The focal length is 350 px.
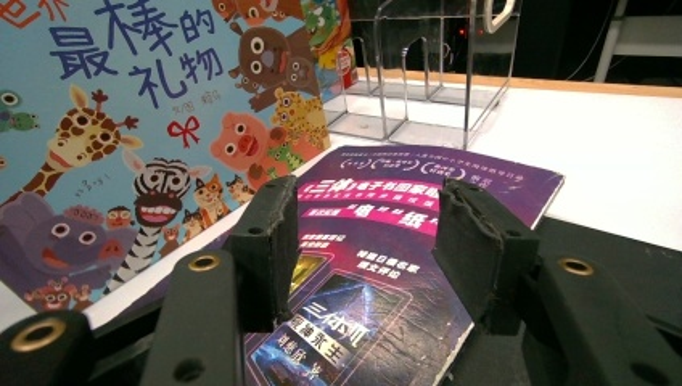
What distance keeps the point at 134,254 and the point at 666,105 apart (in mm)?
476

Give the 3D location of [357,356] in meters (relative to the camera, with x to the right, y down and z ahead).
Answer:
(0.007, 0.064, 0.137)

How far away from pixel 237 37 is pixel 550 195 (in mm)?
244

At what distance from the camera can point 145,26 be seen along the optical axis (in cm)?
22.7

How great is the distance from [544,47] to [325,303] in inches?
64.79

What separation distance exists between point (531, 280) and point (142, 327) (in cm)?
7.9

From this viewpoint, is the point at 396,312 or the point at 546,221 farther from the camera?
the point at 546,221

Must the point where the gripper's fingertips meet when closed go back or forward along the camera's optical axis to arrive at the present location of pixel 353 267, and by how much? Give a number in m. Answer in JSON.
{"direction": "forward", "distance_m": 0.062}

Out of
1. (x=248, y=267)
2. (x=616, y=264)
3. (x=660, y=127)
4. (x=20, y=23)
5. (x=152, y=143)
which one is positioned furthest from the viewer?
(x=660, y=127)

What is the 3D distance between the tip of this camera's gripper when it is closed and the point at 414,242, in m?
0.075

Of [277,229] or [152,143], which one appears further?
[152,143]

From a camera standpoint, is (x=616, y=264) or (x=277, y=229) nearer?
(x=277, y=229)

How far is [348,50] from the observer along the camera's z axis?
18.13 inches

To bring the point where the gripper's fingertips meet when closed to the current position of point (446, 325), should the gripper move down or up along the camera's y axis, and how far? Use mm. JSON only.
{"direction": "down", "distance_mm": 47}

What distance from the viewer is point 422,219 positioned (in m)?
0.192

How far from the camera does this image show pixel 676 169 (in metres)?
0.253

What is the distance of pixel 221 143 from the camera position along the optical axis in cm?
28.2

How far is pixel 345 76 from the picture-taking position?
18.44 inches

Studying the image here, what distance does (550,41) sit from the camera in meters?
1.390

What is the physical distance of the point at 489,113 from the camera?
1.150 feet

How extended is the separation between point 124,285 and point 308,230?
14.9 centimetres

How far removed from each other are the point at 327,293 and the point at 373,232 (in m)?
0.045

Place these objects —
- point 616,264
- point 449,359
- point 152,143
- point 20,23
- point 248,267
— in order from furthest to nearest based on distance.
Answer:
point 152,143 → point 20,23 → point 616,264 → point 449,359 → point 248,267

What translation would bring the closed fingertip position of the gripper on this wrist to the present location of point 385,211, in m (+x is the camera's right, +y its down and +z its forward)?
(0.017, 0.004, 0.092)

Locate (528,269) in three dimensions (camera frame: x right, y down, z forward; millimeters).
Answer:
(40, 16, 74)

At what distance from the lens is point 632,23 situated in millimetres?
1398

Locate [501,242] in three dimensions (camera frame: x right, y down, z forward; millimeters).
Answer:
(34, 10, 74)
